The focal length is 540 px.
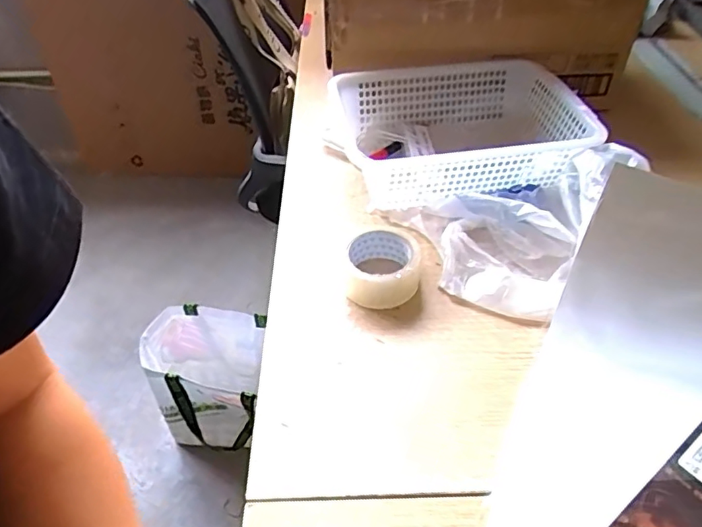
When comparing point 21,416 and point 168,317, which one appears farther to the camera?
point 168,317

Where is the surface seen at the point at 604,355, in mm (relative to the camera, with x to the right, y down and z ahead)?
(273, 99, 577)

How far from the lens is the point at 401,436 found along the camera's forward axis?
526 mm

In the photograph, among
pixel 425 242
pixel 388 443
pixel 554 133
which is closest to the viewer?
pixel 388 443

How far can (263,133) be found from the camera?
3.856 ft

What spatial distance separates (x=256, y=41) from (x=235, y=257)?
32.63 inches

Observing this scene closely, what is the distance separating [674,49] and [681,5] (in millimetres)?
220

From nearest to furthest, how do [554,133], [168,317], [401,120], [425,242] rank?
[425,242]
[554,133]
[401,120]
[168,317]

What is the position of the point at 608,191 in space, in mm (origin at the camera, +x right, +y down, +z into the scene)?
(297, -83, 618)

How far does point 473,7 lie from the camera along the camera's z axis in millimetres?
848

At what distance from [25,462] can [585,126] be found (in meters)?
0.746

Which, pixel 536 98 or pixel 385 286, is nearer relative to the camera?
pixel 385 286

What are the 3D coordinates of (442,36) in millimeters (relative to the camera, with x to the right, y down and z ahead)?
(155, -385, 910)

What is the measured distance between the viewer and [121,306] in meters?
1.646

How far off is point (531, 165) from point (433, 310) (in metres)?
0.260

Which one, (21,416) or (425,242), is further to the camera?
(425,242)

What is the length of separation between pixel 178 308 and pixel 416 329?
2.605 feet

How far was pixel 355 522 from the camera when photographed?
468mm

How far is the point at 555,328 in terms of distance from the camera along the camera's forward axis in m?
0.605

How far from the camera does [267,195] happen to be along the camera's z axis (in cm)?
131.5

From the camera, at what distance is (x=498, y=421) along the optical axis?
0.533 m

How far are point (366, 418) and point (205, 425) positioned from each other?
90.0cm

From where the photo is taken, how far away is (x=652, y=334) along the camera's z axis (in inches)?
22.94
